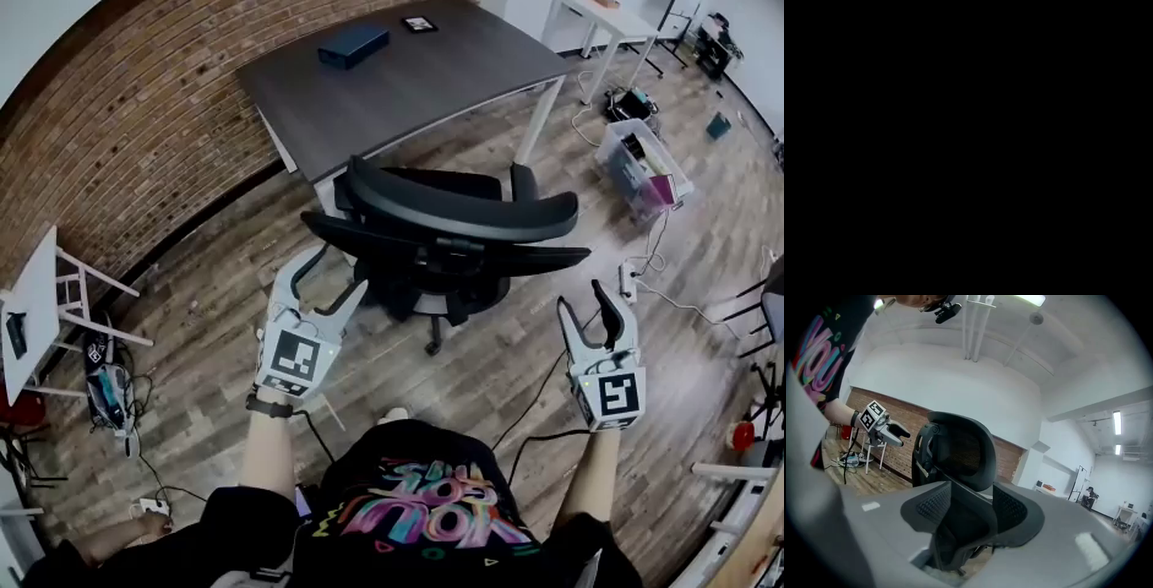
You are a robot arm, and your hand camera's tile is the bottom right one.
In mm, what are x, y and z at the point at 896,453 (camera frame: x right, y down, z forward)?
(-1414, 239, 1362)

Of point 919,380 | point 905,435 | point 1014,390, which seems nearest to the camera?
point 905,435

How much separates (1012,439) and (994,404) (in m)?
0.732

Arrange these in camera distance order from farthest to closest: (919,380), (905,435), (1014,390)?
(1014,390)
(919,380)
(905,435)

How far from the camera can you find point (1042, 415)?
138.7cm

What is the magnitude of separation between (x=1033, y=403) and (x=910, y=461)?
2.776m

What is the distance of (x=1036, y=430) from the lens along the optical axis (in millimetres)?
1430

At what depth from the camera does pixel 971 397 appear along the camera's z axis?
144.8cm

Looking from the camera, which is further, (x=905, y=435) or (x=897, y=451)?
(x=897, y=451)

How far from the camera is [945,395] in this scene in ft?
4.605

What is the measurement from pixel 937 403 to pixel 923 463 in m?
1.448

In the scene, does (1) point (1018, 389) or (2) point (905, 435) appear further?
(1) point (1018, 389)

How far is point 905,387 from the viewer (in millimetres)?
1319

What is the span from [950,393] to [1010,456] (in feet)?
5.396

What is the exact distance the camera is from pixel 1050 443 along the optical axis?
4.461 feet

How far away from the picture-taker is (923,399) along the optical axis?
1.363 meters

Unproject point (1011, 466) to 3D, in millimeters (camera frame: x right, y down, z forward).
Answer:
(811, 515, 1611)

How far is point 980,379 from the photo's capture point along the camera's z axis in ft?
4.810

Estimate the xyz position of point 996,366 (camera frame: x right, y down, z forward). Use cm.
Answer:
(55.6, -163.2, 150.2)

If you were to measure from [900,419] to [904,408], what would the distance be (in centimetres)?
23.5

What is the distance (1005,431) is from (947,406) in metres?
1.126

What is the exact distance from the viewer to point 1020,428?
152.1cm

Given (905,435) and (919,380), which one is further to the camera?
(919,380)
